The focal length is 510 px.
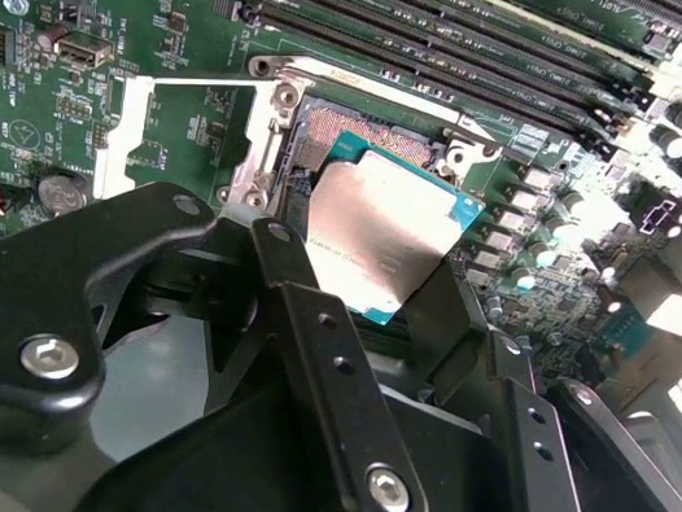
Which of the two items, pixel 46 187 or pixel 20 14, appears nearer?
pixel 20 14

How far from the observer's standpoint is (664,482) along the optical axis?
0.318 ft

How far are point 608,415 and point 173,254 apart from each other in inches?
3.88

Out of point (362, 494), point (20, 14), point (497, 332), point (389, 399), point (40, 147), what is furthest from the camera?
point (40, 147)

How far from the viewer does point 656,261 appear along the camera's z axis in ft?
0.75

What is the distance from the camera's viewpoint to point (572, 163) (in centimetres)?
21.0

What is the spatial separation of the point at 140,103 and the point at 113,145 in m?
0.01

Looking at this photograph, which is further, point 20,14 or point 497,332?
point 20,14

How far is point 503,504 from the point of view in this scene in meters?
0.07

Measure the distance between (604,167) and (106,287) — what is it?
0.649 feet

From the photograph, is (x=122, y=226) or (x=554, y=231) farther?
(x=554, y=231)

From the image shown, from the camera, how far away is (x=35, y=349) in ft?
0.20

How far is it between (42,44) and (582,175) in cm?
21.0

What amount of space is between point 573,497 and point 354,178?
8.9 cm

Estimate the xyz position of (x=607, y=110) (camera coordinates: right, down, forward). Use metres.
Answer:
(0.097, -0.053, 0.190)

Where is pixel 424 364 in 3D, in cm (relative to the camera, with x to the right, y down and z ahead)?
(2.3, 3.0, 13.9)

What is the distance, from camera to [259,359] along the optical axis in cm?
9.1

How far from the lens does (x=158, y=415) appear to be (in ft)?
0.65

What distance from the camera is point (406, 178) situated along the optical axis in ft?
0.46

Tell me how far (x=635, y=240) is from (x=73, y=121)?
244 mm

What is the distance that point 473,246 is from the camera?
23.0cm

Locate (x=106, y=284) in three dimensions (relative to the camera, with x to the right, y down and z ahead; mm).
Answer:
(-38, 5, 81)

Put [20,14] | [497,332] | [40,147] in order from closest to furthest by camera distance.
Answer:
1. [497,332]
2. [20,14]
3. [40,147]
